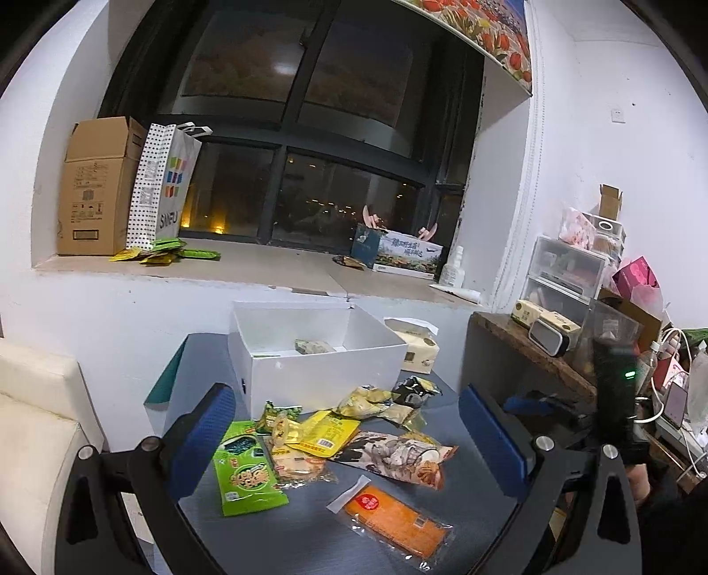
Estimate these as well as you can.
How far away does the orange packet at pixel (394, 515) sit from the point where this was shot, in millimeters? approx. 254 mm
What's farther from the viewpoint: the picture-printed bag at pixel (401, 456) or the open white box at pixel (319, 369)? the open white box
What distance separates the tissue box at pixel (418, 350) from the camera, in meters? approx. 0.604 m
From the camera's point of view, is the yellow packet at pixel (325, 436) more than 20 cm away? yes
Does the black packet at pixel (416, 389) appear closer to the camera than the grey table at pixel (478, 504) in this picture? no
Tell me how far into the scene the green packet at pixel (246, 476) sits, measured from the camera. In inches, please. approx. 10.5 in
